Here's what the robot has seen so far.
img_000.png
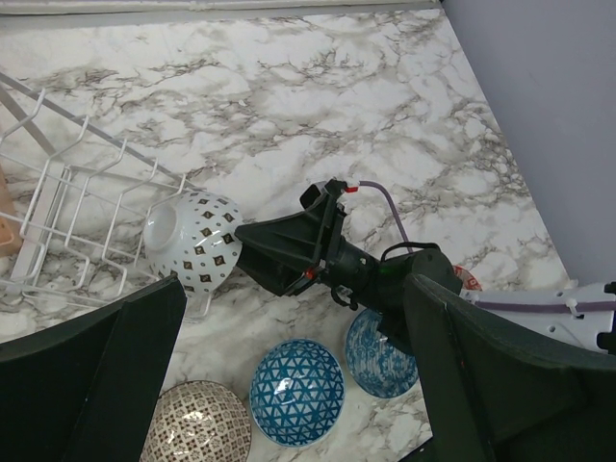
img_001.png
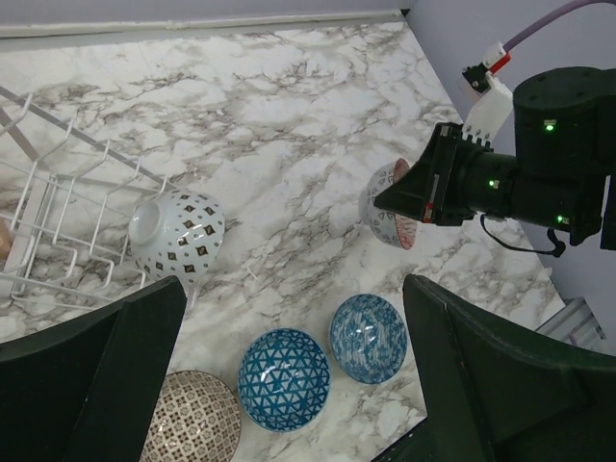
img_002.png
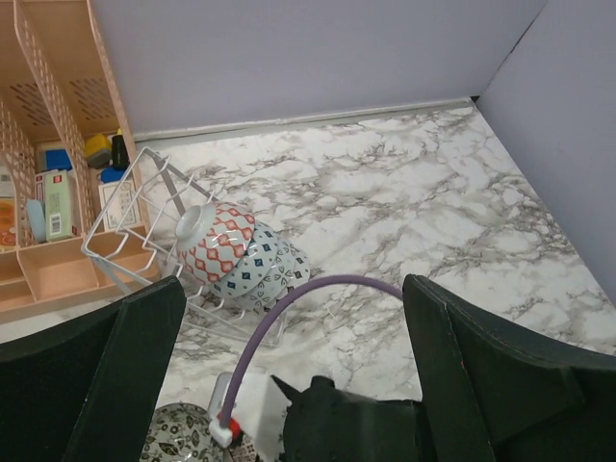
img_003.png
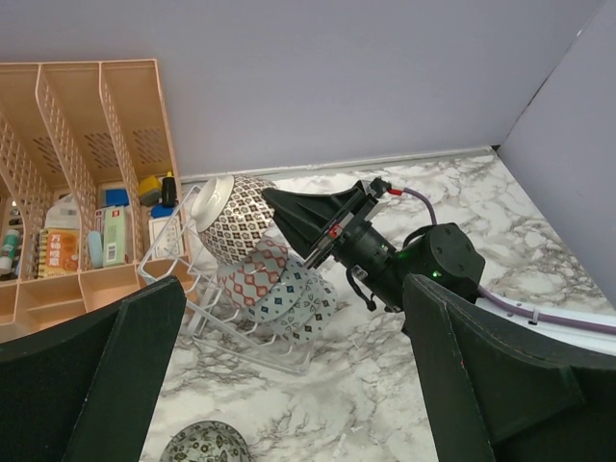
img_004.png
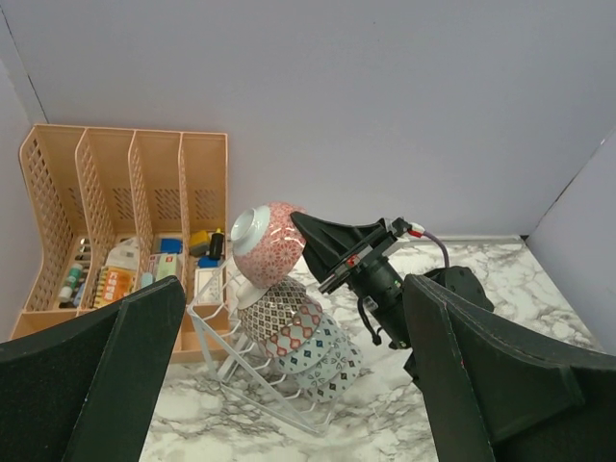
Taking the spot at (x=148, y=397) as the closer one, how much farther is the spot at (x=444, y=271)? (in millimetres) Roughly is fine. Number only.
269
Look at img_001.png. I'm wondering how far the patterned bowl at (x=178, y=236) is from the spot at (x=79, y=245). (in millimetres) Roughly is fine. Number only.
177
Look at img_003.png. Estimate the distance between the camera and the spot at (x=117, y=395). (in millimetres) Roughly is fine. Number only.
102
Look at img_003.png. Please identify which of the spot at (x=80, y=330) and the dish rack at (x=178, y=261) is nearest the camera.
spot at (x=80, y=330)
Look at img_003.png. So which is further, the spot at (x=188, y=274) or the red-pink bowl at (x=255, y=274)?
spot at (x=188, y=274)
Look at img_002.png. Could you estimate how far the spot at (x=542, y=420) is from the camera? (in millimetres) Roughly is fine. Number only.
58
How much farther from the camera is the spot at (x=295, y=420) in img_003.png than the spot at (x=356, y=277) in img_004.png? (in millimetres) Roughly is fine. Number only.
138
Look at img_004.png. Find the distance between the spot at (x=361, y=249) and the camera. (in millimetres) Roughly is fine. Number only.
435
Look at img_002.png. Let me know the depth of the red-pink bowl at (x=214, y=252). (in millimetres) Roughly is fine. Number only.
436
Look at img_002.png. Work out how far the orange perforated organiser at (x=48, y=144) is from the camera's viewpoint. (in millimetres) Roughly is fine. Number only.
659
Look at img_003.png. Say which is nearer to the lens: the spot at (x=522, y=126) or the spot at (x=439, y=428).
spot at (x=439, y=428)
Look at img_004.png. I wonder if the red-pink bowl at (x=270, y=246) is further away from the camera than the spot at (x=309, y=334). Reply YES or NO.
NO
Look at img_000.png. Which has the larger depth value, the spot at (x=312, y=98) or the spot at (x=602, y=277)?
spot at (x=602, y=277)
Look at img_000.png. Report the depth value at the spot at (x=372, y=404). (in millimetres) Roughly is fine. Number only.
522
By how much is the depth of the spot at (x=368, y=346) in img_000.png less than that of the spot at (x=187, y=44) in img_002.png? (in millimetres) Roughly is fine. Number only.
118
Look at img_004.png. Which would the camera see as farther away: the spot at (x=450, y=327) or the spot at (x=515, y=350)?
spot at (x=450, y=327)
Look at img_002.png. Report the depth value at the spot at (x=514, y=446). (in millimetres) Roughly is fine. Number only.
68
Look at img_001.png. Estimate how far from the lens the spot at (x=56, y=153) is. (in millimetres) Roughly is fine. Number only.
481
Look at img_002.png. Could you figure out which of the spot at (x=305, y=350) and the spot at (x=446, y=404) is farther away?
spot at (x=305, y=350)
